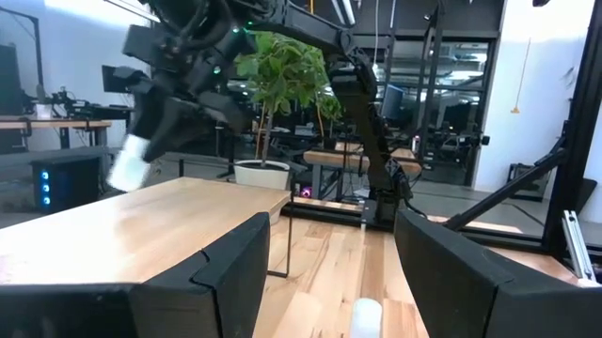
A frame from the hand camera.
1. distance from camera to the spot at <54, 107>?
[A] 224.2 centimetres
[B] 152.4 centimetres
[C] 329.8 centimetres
C
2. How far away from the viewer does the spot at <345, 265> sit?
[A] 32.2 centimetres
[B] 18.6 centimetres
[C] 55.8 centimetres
C
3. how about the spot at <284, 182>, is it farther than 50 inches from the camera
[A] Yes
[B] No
B
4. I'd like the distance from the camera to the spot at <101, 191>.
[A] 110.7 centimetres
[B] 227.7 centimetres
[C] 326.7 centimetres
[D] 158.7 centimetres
C
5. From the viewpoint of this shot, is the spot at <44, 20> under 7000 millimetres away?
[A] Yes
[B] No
A
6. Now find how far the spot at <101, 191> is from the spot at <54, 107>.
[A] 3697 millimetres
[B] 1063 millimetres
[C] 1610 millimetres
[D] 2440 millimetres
B
